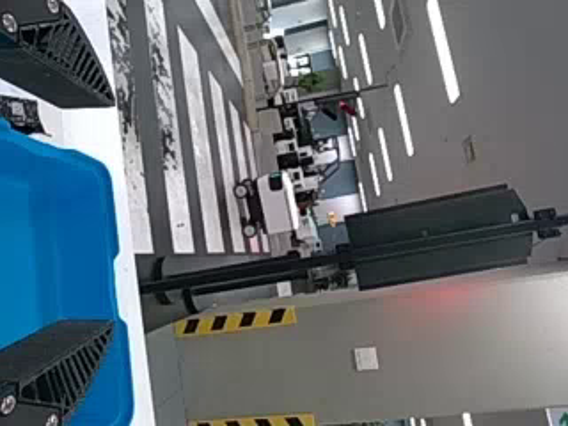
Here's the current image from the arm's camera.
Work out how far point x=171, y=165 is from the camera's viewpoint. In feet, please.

9.5

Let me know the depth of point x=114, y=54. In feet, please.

7.5

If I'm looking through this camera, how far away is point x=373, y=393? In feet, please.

7.4

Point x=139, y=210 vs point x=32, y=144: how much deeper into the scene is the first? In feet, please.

6.2

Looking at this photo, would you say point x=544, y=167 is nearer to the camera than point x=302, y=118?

yes

